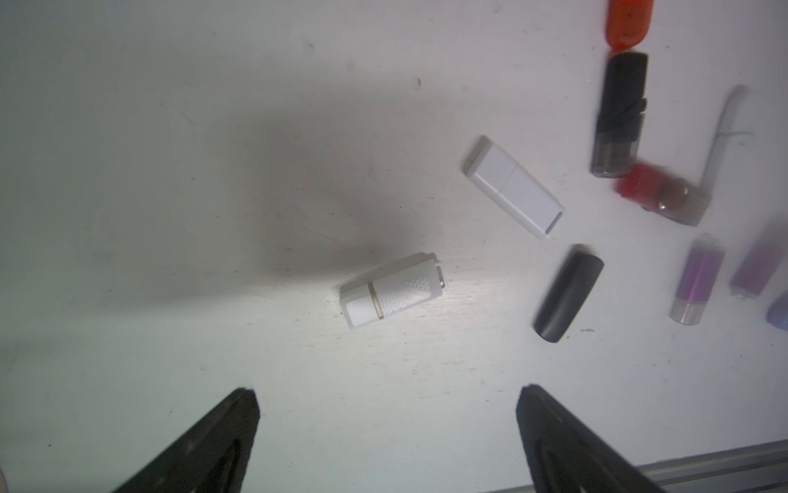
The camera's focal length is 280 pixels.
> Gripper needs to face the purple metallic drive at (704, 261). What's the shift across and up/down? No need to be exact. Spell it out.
right by one hundred ninety-one millimetres, up by three millimetres
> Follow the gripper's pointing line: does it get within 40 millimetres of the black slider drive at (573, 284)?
no
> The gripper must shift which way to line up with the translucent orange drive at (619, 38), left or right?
right
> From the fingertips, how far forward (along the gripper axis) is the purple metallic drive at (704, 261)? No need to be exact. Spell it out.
eighty-three millimetres
